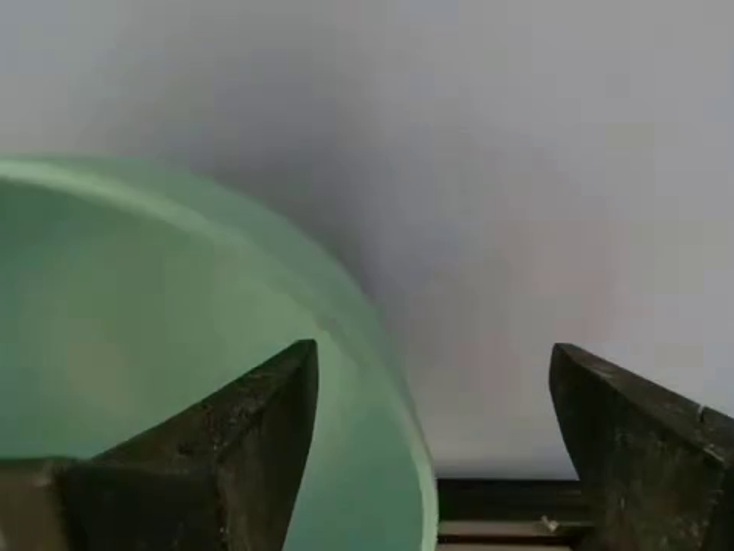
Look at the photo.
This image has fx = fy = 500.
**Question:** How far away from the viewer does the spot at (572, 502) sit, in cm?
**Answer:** The depth is 17.7 centimetres.

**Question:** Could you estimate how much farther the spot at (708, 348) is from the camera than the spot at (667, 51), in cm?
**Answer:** Roughly 3.2 centimetres farther from the camera.

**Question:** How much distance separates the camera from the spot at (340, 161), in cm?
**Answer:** Approximately 15.0 centimetres.

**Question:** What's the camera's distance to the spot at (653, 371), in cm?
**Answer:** That's 16.0 centimetres.

